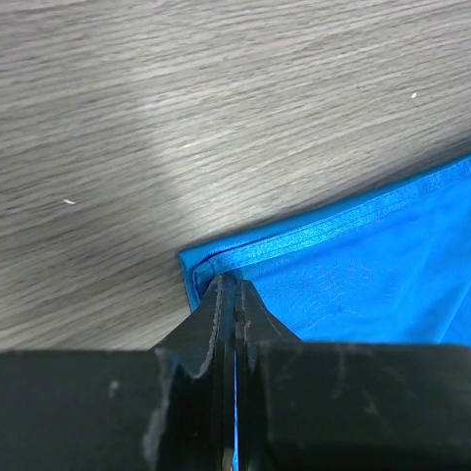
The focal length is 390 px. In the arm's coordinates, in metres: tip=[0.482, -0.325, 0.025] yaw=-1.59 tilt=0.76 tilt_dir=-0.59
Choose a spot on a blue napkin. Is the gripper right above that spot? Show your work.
Blue napkin: pixel (424, 259)
Spot straight below the gripper: (226, 279)
Gap right in the picture ≈ 0.118 m
Gap up in the picture ≈ -0.008 m (as if seen from straight overhead; perspective puts the point's pixel above the landing spot)
Picture right, in the arm's axes = (cos(yaw), sin(yaw)) = (cos(-1.59), sin(-1.59)) = (-0.019, -1.000)
Picture up, in the arm's axes = (-sin(yaw), cos(yaw)) = (1.000, -0.019)
Move = gap right * picture right + gap up * picture up = 0.118 * (-0.019, -1.000) + (-0.008) * (1.000, -0.019) = (-0.010, -0.118) m
New position = tip + move = (0.482, -0.325) + (-0.010, -0.118) = (0.472, -0.443) m
Distance to move = sqrt((-0.010)^2 + (-0.118)^2) = 0.118 m
Lined up (within 0.02 m)? 0.118 >= 0.02, so no
